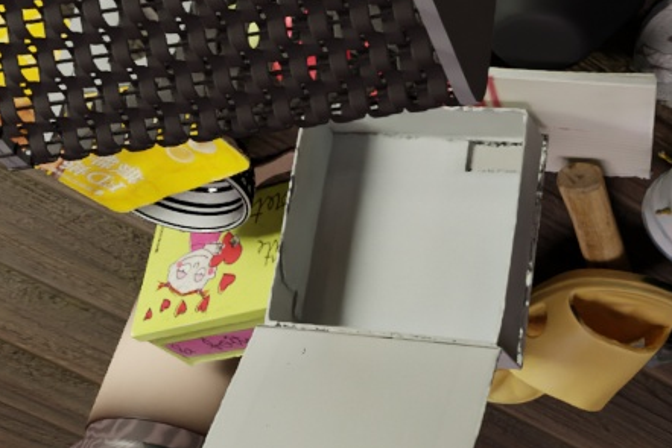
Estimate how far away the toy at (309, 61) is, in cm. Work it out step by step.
Edge pixels: (255, 47), (364, 38)
Physical size: about 7.4 cm
Size in the image = sqrt((364 - 255)^2 + (47 - 38)^2) = 109 px
Focal length: about 1400 px
Distance = focal length * physical size / size in the image = 1400 * 7.4 / 109 = 95.0 cm
